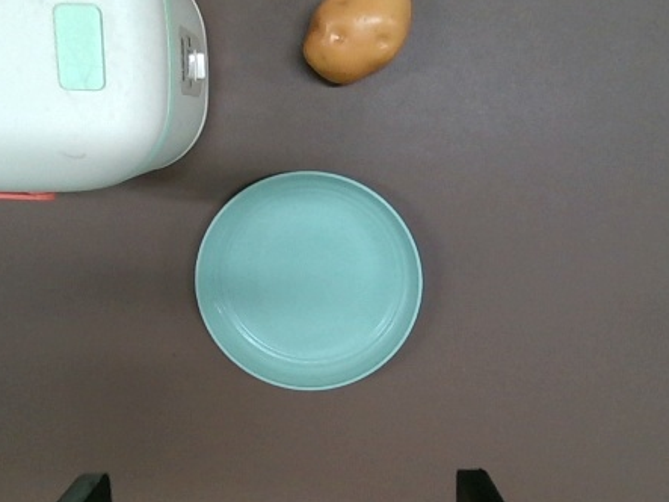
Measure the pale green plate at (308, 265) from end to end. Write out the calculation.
Real size ≈ 19.7 cm
Endpoints: (230, 201), (387, 359)
Size in pixels = √((387 - 230)² + (359 - 201)²) = 223 px
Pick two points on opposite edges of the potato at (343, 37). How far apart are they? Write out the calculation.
Real size ≈ 8.8 cm
Endpoints: (305, 59), (409, 1)
Size in pixels = √((409 - 305)² + (59 - 1)²) = 119 px
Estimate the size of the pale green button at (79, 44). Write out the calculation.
Real size ≈ 4.4 cm
Endpoints: (76, 4), (83, 90)
Size in pixels = √((83 - 76)² + (90 - 4)²) = 86 px
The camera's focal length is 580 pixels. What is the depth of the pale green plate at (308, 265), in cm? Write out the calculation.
Depth = focal length × real size / size in pixels = 580 × 19.7 / 223 = 51.2 cm
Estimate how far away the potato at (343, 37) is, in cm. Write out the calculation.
Depth = focal length × real size / size in pixels = 580 × 8.8 / 119 = 42.9 cm
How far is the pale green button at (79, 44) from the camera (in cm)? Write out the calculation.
Depth = focal length × real size / size in pixels = 580 × 4.4 / 86 = 29.7 cm
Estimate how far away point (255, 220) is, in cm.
50.5
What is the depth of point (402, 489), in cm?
57.7
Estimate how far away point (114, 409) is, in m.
0.563
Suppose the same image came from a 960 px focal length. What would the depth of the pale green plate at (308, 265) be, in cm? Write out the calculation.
Depth = focal length × real size / size in pixels = 960 × 19.7 / 223 = 84.8 cm
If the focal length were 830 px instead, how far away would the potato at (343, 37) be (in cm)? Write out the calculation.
Depth = focal length × real size / size in pixels = 830 × 8.8 / 119 = 61.4 cm
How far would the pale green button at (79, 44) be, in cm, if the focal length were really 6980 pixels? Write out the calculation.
Depth = focal length × real size / size in pixels = 6980 × 4.4 / 86 = 357.1 cm
